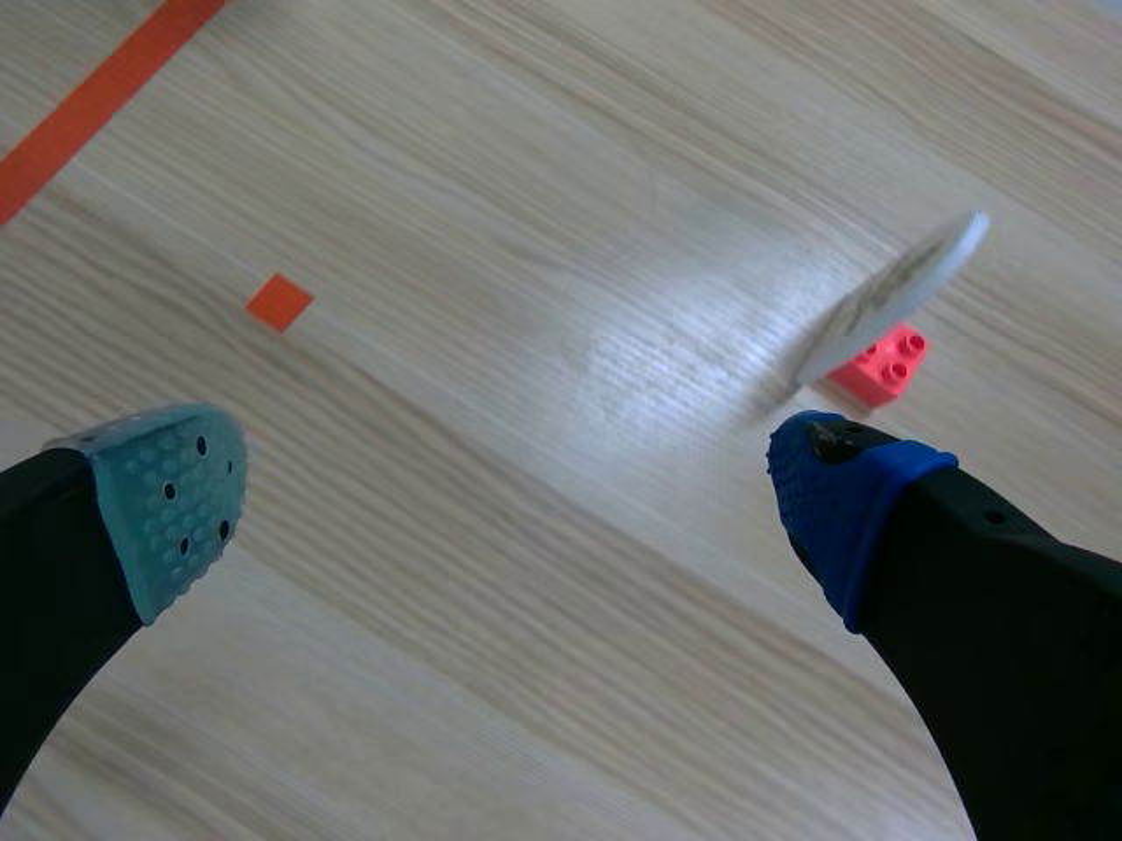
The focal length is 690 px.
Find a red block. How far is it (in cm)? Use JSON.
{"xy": [880, 367], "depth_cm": 29.1}
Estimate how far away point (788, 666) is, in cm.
27.6
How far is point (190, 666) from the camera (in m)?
0.245
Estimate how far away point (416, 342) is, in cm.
28.4
